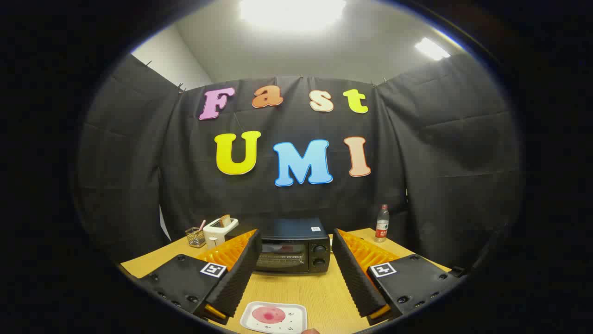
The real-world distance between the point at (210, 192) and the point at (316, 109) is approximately 95.0 centimetres.
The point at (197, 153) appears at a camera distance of 82.0 centimetres.
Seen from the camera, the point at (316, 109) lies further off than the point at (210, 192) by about 16.5 centimetres.
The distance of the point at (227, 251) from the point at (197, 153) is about 99.2 centimetres.
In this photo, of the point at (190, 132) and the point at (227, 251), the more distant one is the point at (190, 132).
